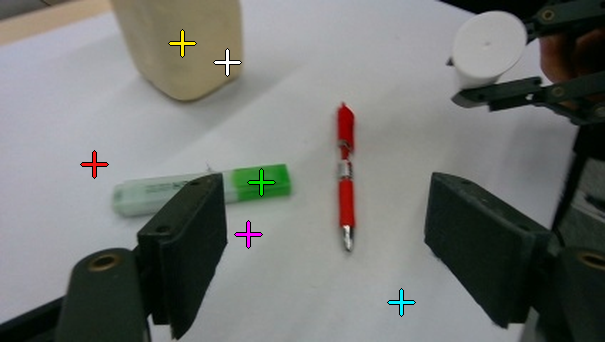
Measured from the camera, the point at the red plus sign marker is 23 cm away.
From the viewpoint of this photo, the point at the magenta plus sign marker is 21 cm away.
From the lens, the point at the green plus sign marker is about 22 cm away.
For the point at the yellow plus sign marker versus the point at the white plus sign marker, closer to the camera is the point at the yellow plus sign marker.
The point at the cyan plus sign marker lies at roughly 19 cm from the camera.
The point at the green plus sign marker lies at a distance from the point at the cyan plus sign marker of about 12 cm.
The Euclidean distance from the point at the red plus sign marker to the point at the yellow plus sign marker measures 11 cm.
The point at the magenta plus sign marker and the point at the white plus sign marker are 16 cm apart.
